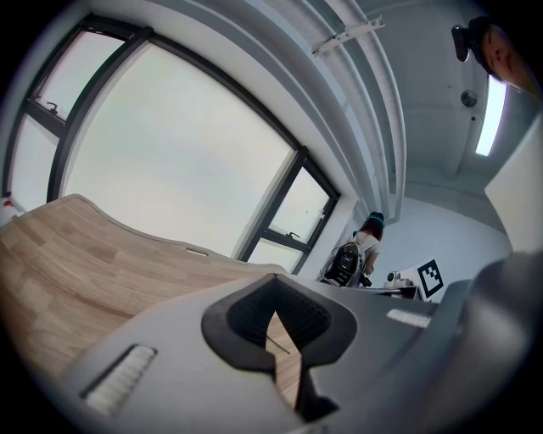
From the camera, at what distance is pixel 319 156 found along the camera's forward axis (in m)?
1.132

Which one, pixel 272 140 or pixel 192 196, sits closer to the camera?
pixel 192 196

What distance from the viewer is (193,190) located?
0.813 m

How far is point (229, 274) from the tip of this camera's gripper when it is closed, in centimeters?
55.3

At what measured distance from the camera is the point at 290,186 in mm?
1141

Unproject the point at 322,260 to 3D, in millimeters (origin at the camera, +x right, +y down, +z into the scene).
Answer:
(621, 590, 1484)

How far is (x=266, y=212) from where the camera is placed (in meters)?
1.083

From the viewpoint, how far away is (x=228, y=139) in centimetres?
83.8

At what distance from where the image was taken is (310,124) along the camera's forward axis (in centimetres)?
78.8

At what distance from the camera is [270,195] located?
1.132 m

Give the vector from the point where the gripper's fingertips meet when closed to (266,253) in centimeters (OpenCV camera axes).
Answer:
(-7.5, 37.1, 122.5)

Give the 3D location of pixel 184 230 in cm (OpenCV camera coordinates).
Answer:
(-66.5, 12.5, 84.6)

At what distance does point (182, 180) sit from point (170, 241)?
1.485 feet

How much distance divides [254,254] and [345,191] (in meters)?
1.342

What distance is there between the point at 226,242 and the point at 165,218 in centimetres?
52.4

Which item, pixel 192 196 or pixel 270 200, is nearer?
pixel 192 196

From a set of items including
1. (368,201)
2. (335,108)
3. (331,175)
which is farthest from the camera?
(368,201)

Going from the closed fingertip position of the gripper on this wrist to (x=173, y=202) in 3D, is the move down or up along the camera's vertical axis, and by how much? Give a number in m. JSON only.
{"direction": "up", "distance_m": 0.133}

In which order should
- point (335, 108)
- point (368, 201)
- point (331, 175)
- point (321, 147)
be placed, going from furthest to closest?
point (368, 201)
point (331, 175)
point (321, 147)
point (335, 108)

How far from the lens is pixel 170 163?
2.220 ft

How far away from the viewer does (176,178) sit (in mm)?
724

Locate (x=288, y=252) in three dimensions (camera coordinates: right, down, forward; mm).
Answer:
(185, 480, 1538)

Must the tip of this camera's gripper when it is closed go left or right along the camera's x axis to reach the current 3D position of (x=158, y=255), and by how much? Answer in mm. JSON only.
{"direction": "left", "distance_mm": 445}

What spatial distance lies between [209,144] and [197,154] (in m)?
0.114

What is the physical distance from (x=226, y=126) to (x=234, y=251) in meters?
1.042

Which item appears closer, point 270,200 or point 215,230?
point 215,230

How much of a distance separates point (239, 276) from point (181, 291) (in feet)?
1.007
